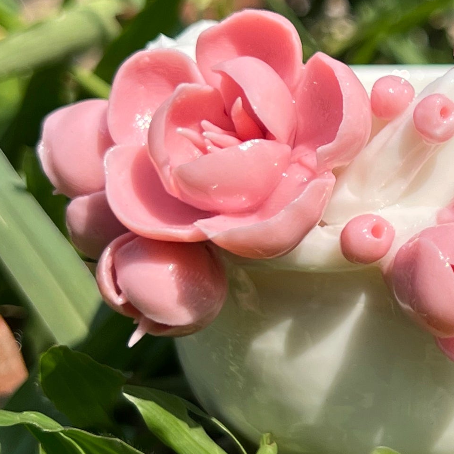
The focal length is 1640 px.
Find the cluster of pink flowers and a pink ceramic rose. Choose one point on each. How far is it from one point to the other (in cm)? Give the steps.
Cluster of pink flowers: at (279, 181), depth ≈ 18.6 cm
Pink ceramic rose: at (208, 148), depth ≈ 18.8 cm
Difference in the image plane ≈ 0.9 cm
Depth difference = 18.8 - 18.6 = 0.2 cm
Total distance = sqrt(difference in the image plane^2 + depth difference^2) = sqrt(0.9^2 + 0.2^2) = 0.9 cm
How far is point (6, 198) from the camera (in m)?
0.224
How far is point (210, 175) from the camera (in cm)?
18.2
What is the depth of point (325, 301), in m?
0.193
